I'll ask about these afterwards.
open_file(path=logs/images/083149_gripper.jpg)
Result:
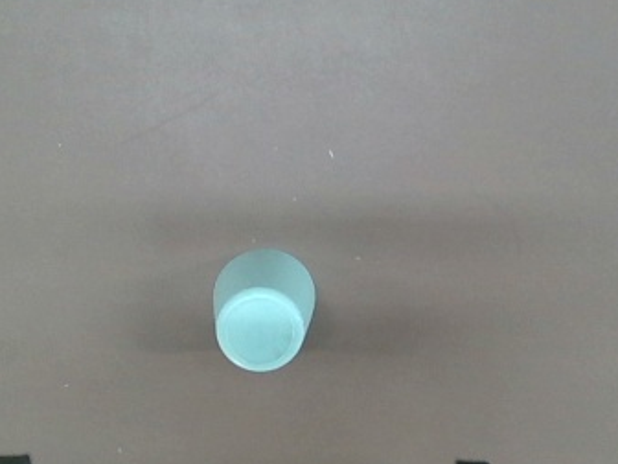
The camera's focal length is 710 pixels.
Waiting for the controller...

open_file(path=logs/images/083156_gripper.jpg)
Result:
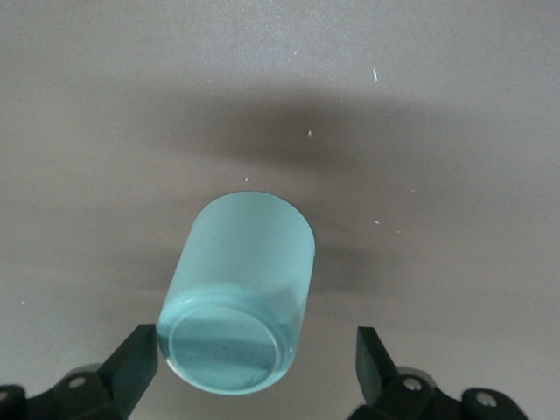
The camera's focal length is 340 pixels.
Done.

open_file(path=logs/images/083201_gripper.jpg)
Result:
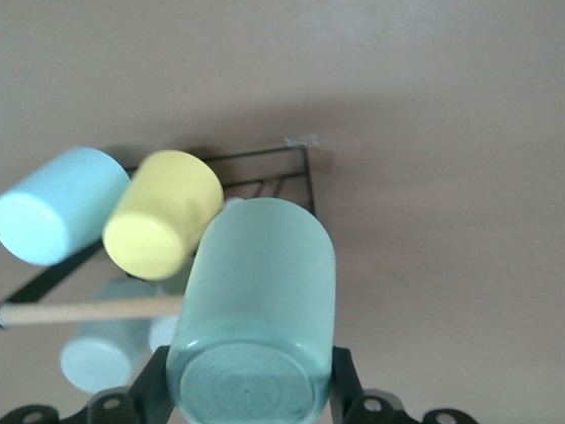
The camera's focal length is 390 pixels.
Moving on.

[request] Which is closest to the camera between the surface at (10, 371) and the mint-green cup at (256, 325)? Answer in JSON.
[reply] {"result": "mint-green cup at (256, 325)"}
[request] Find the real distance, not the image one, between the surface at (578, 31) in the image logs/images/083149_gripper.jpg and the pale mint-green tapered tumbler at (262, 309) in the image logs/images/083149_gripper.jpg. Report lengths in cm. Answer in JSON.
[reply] {"result_cm": 30.1}
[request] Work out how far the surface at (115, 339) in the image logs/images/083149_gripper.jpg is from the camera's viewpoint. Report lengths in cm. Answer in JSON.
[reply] {"result_cm": 54.1}
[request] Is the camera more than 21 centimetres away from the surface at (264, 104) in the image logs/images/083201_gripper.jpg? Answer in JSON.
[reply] {"result": true}
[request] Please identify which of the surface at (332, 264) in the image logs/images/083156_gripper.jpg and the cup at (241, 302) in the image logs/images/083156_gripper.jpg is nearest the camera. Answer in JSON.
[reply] {"result": "cup at (241, 302) in the image logs/images/083156_gripper.jpg"}
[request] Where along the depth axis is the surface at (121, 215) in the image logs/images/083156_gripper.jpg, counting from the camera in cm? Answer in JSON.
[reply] {"result_cm": 20.2}
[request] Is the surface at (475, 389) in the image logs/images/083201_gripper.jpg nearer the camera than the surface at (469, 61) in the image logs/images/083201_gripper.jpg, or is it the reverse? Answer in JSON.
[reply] {"result": "surface at (469, 61) in the image logs/images/083201_gripper.jpg"}
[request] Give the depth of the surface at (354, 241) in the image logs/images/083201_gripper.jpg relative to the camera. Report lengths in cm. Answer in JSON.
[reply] {"result_cm": 42.2}
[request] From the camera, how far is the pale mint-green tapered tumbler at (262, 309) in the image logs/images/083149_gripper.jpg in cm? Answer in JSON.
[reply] {"result_cm": 45.0}
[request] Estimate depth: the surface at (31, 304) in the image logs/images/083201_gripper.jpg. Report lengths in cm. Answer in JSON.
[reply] {"result_cm": 29.7}
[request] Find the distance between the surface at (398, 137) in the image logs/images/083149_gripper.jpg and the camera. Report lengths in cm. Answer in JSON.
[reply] {"result_cm": 52.0}
